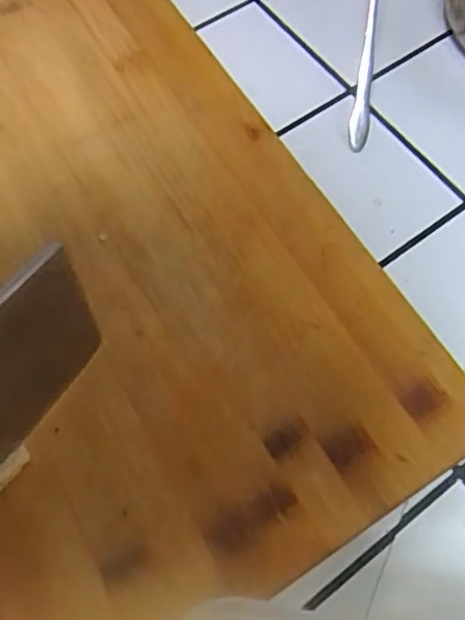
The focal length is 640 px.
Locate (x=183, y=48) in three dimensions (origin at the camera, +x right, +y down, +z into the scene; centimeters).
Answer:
(-2.8, -14.9, 36.0)

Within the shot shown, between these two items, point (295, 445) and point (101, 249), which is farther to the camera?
point (101, 249)

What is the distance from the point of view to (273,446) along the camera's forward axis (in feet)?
0.880

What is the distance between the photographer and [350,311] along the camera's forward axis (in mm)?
288

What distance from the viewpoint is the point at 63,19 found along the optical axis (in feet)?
1.237

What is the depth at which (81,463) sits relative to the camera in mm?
277

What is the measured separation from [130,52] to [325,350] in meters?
0.207

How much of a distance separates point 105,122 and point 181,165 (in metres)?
0.052

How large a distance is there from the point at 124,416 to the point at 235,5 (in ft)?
0.906

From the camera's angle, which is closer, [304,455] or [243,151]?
[304,455]

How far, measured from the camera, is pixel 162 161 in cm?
33.4

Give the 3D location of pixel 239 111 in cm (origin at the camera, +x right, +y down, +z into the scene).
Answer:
(0.4, -10.8, 34.2)

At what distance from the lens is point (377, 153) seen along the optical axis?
0.347 meters

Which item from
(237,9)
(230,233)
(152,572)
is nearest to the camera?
(152,572)

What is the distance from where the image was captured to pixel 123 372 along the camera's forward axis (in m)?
0.291

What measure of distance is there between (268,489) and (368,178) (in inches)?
6.88

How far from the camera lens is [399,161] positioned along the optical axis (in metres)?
0.341

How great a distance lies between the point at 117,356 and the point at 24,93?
16.4 centimetres

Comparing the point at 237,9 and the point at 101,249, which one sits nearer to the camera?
the point at 101,249

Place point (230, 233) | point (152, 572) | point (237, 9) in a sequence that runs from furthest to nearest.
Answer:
point (237, 9)
point (230, 233)
point (152, 572)

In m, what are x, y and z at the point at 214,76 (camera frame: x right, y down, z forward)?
(-0.010, -0.130, 0.349)

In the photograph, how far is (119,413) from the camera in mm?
283

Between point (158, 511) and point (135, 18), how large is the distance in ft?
0.903
